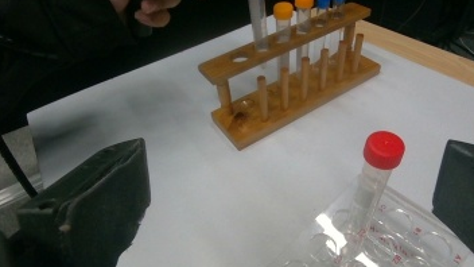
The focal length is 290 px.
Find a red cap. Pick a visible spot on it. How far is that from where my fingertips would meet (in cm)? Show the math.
Where the fingertips would meet: at (284, 150), depth ≈ 11.2 cm
Red cap: at (385, 147), depth ≈ 16.0 cm
Ahead = object depth − fingertip depth = 16.0 − 11.2 = 4.8 cm
Right of the fingertips ≈ 6.0 cm
Down from the fingertips ≈ 0.1 cm
Total distance = √(ahead² + right² + down²) = √(4.8² + 6.0² + 0.1²) = 7.7 cm
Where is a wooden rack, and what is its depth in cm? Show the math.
Location: (249, 116)
Edges: (219, 107), (361, 44)
Size in the image = √((361 − 219)² + (107 − 44)²) = 155 px
Real size ≈ 19.5 cm
Distance = focal length × real size / size in the image = 290 × 19.5 / 155 = 36.5 cm
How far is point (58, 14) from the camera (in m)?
0.259
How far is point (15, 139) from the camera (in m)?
1.410
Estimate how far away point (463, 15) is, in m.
1.357
